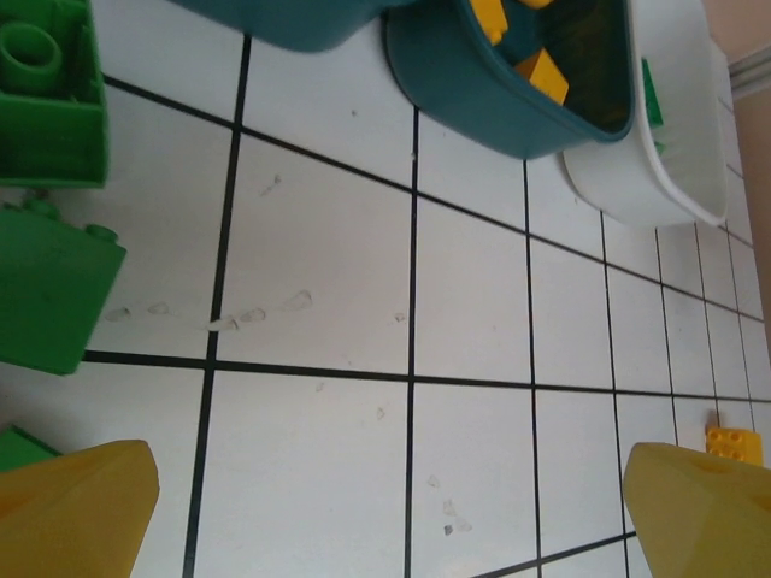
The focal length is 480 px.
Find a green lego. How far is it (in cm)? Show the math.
Location: (60, 267)
Endpoints: (62, 223), (62, 373)
Span in the image = 373 - 223 = 150 px
Physical span ~ 4.1 cm
Depth = focal length * physical span / span in the image = 480 * 4.1 / 150 = 13.1 cm
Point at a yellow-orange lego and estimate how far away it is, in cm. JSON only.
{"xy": [737, 444], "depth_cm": 42.6}
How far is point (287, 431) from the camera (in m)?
0.194
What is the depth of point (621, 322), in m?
0.377
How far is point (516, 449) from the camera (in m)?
0.277
